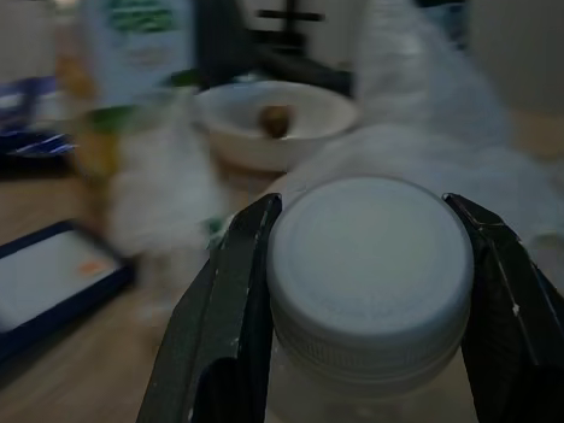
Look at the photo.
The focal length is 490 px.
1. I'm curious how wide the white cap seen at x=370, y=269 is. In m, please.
Around 0.033 meters.
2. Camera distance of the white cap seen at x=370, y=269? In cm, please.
Around 8.1 centimeters.
